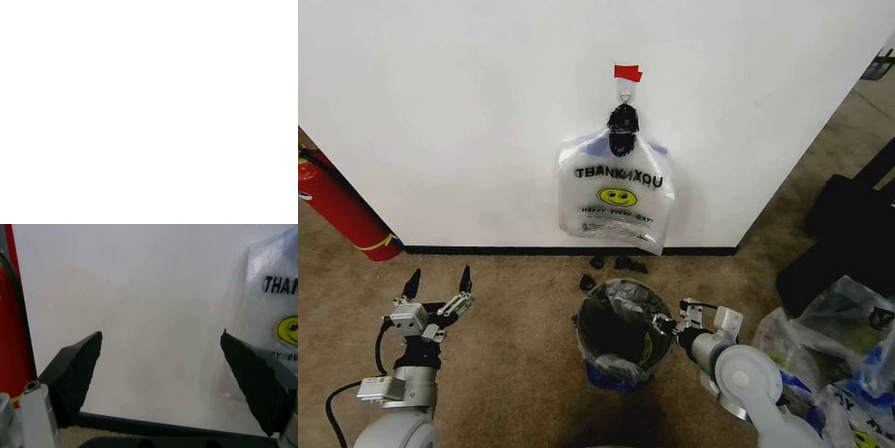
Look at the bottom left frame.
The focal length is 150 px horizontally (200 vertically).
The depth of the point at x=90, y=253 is 0.42 meters.
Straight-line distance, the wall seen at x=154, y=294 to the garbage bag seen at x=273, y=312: 0.32 meters.
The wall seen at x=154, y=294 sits 0.44 meters from the camera.
